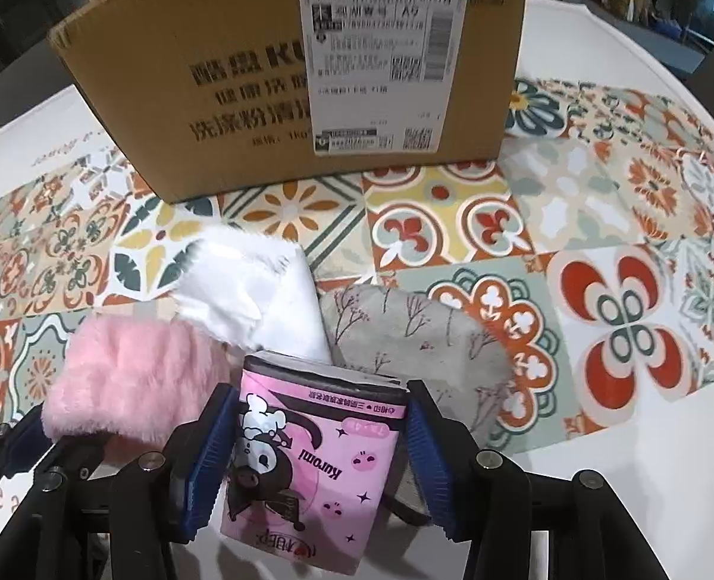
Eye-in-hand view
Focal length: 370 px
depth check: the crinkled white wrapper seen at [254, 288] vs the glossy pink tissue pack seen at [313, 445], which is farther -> crinkled white wrapper
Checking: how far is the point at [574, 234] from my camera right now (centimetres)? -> 18.8
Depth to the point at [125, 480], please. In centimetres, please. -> 6.1
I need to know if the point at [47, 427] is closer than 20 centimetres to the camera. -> Yes
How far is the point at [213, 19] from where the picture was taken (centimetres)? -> 11.8
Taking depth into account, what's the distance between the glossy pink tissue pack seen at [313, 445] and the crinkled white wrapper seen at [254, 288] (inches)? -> 3.9
